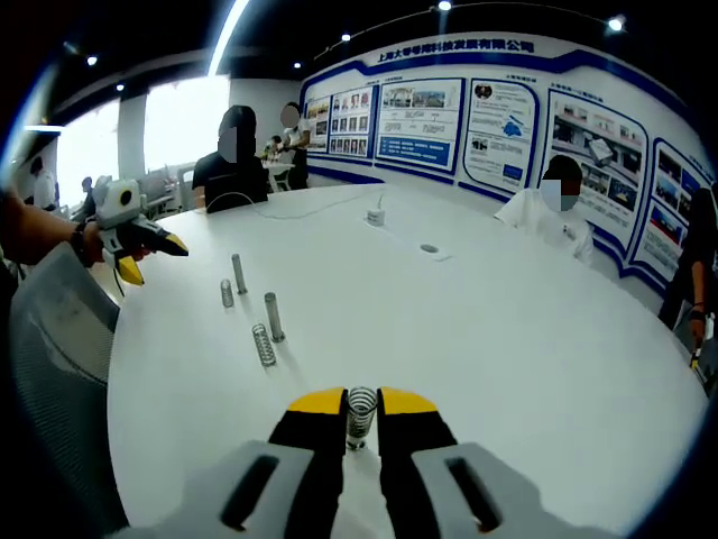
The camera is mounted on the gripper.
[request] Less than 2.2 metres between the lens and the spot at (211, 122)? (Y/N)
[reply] N.
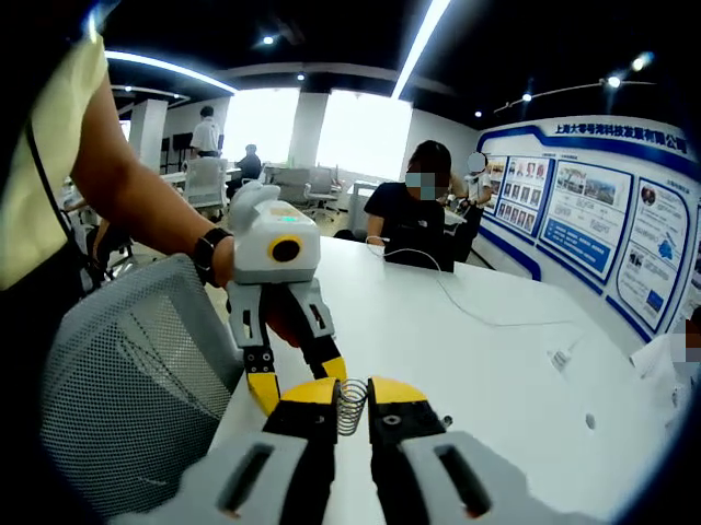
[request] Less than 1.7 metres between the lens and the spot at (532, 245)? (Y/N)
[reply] N.
